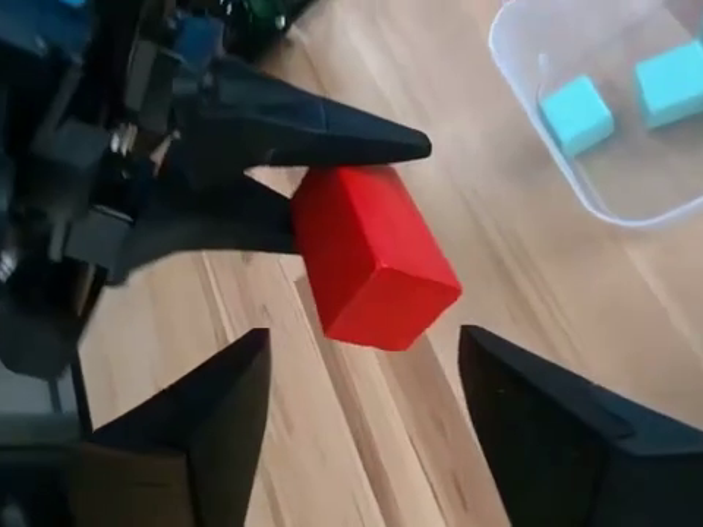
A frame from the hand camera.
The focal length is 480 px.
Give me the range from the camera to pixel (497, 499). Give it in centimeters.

The depth is 30.2 cm.

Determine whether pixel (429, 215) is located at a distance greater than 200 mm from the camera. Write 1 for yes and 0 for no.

1

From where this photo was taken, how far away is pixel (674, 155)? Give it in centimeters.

The depth is 27.6 cm.

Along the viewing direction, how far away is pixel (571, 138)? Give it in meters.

0.270 m from the camera.

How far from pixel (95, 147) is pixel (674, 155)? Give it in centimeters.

It's about 29.6 cm.

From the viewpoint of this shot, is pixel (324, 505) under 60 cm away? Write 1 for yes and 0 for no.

1

